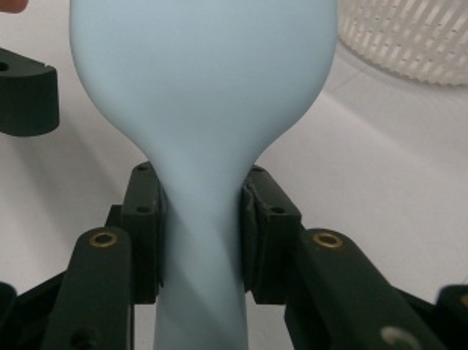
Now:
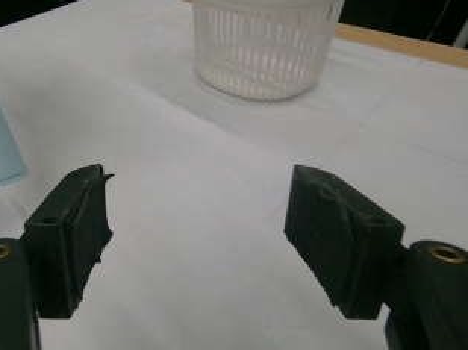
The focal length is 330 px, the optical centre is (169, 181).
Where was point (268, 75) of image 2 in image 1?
[462, 50]
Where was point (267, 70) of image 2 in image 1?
[464, 43]
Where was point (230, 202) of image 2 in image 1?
[394, 252]
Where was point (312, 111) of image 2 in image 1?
out of view
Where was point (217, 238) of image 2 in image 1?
hidden
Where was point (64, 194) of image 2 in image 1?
on the gripper
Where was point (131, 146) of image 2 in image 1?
hidden
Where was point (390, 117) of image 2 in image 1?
out of view
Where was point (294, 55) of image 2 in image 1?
out of view
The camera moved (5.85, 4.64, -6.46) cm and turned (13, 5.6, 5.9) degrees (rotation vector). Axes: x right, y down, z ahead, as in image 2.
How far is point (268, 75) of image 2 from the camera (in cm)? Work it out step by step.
In image 1: (462, 50)
Lens distortion: small
Corrected for the turn = (462, 50) rotated by (-13, -5.6, -5.9) degrees = (383, 113)
Shift in x = 383 - 268 = 115 px
Pixels from centre = 383 - 169 = 214 px
Depth = (focal length · move right - pixels from centre · move ahead) / shift = (330 · 5.85 - 214 · (-6.46)) / 115 = (1930.5 - (-1382.44)) / 115 = 3312.94 / 115 = 28.8 cm
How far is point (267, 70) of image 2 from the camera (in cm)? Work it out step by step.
In image 1: (464, 43)
Lens distortion: small
Corrected for the turn = (464, 43) rotated by (-13, -5.6, -5.9) degrees = (384, 108)
Shift in x = 384 - 267 = 117 px
Pixels from centre = 384 - 169 = 215 px
Depth = (focal length · move right - pixels from centre · move ahead) / shift = (330 · 5.85 - 215 · (-6.46)) / 117 = (1930.5 - (-1388.9)) / 117 = 3319.4 / 117 = 28.4 cm
